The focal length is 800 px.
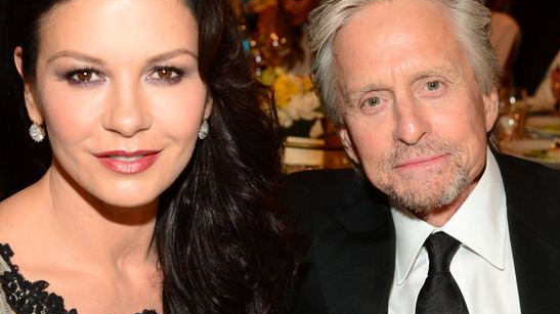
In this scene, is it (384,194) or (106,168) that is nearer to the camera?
(106,168)

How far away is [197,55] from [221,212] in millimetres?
531

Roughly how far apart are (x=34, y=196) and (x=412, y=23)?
3.32ft

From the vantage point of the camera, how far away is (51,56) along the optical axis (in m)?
1.64

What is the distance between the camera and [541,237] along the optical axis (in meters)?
2.02

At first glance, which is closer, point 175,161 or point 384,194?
point 175,161

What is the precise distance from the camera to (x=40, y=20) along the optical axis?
5.48 ft

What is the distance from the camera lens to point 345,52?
6.69 ft

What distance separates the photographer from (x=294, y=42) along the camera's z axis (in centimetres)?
493

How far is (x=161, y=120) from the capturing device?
1671 mm

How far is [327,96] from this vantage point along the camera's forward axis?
2181 millimetres

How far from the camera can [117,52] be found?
160 centimetres

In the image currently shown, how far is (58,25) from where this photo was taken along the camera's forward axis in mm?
1638

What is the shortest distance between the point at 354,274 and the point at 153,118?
747mm

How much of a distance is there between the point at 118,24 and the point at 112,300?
683mm

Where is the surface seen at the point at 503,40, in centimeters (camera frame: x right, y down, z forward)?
(163, -85, 581)

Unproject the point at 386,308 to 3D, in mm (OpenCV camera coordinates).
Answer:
(271, 386, 2039)

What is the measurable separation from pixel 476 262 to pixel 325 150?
1268mm

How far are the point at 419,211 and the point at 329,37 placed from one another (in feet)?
1.67

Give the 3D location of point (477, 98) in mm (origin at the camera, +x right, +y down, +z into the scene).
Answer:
(511, -151, 2064)
